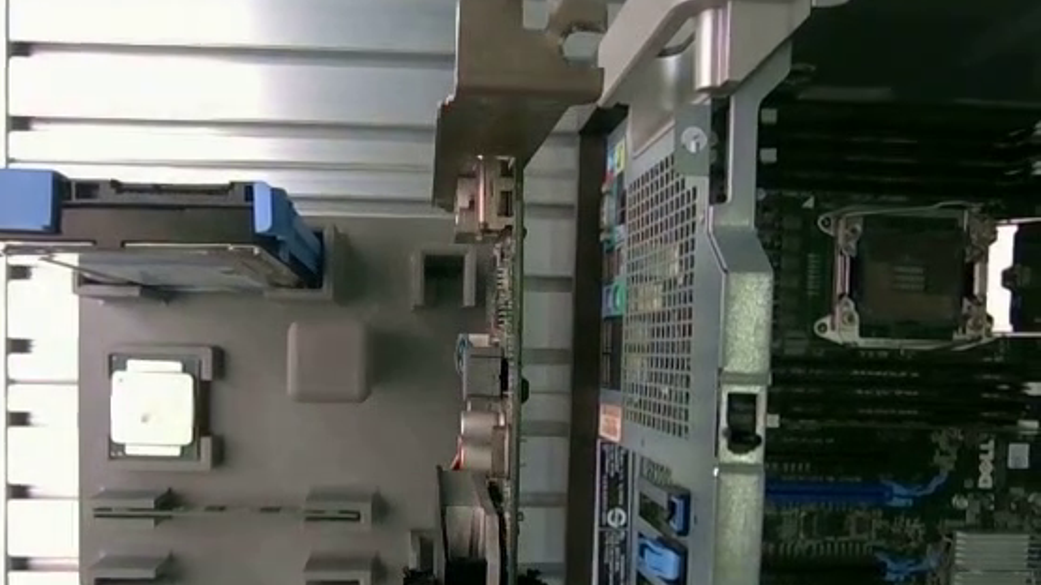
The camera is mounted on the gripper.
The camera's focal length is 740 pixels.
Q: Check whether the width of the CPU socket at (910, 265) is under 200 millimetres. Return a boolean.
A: True
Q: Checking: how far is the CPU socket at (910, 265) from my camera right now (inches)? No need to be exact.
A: In this image, the depth of the CPU socket at (910, 265) is roughly 15 inches.
